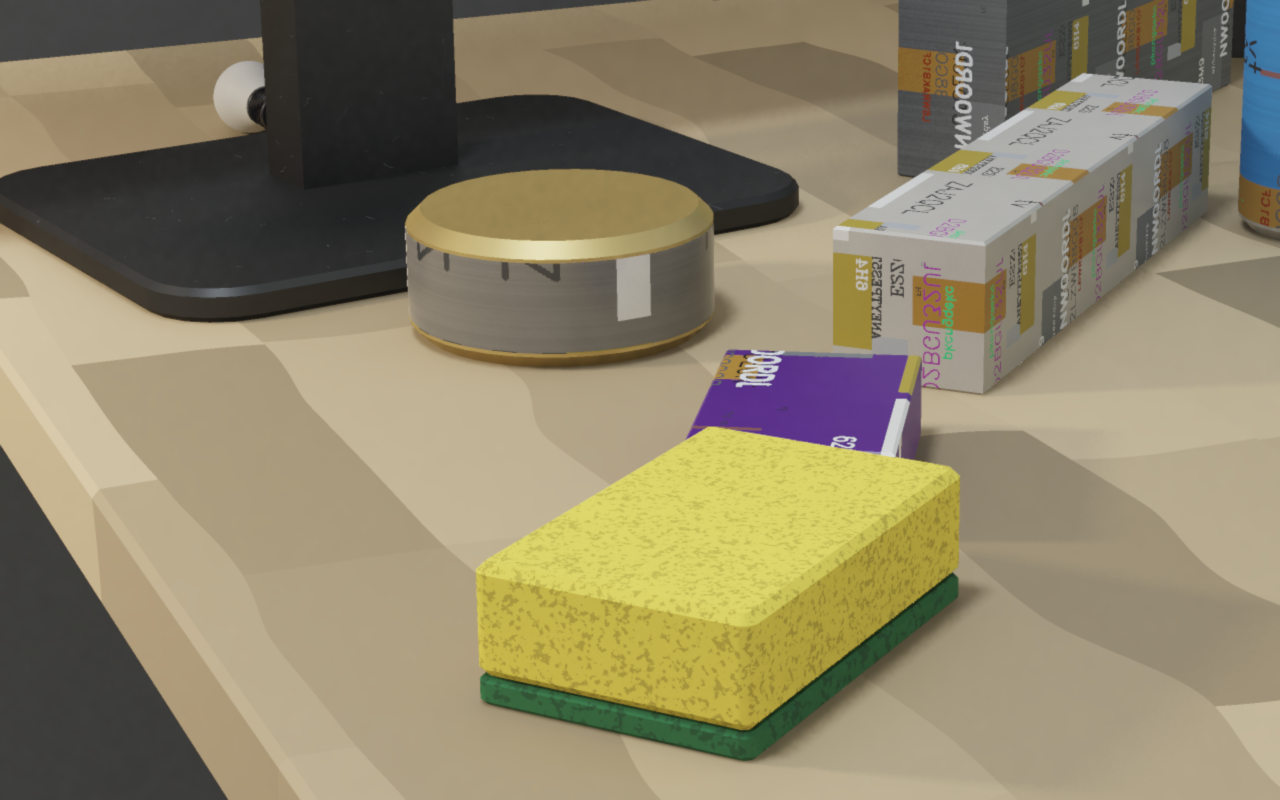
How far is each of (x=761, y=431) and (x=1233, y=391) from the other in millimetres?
154

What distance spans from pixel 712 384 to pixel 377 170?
0.27 meters

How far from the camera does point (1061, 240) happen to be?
2.840ft

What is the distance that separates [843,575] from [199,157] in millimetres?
458

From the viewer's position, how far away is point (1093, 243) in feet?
2.92

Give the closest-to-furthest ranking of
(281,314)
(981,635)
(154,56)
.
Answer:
(981,635) → (281,314) → (154,56)

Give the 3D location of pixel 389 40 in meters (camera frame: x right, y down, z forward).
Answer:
(-0.079, -0.113, 1.001)

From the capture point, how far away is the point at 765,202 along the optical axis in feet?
3.22

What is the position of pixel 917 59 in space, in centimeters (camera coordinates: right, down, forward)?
(8.9, -10.9, 102.6)

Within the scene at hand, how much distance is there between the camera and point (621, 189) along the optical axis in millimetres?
893

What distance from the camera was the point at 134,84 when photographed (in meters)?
1.19

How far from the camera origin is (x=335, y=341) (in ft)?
2.89

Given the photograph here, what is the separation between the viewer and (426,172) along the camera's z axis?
1017mm

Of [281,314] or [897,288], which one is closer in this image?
[897,288]

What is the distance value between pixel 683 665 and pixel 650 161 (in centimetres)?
43.0

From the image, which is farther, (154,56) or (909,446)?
(154,56)

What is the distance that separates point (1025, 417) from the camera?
2.650ft

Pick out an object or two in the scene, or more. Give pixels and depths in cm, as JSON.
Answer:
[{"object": "bulb", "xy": [242, 97], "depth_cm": 109.8}, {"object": "monitor", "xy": [341, 171], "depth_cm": 100.4}]
